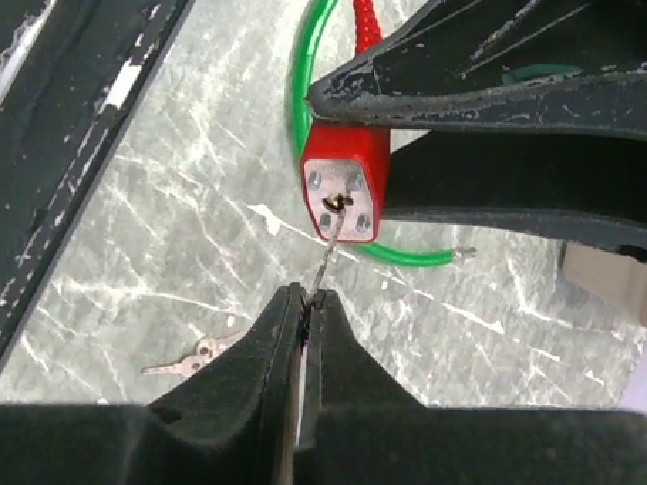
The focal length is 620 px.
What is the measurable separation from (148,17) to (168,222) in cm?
13.5

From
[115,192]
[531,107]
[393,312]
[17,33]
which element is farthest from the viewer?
[393,312]

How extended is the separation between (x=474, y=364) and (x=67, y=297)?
1.320 feet

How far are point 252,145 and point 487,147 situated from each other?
289 mm

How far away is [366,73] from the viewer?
15.6cm

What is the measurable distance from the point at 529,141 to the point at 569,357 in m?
0.615

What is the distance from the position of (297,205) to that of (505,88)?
1.144 feet

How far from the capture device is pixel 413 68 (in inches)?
5.95

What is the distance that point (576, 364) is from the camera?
28.61 inches

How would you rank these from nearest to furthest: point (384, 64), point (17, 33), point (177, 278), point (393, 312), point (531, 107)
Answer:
point (531, 107)
point (384, 64)
point (17, 33)
point (177, 278)
point (393, 312)

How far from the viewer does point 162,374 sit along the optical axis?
1.501 ft

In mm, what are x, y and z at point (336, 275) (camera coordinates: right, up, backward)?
(11, -27, -513)

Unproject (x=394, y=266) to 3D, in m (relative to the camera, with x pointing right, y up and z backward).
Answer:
(0.062, -0.021, -0.542)

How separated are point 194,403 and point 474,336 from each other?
0.570m

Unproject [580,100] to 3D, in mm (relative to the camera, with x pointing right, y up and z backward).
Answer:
(53, 29, -124)

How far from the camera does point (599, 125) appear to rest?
127 millimetres

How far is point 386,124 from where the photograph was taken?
0.150m

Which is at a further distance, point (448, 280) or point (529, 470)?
point (448, 280)

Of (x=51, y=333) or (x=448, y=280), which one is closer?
(x=51, y=333)

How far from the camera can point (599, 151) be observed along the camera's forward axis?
0.523 ft

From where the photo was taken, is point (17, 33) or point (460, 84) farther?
point (17, 33)

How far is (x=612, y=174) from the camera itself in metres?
0.155

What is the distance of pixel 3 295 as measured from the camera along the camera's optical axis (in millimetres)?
386
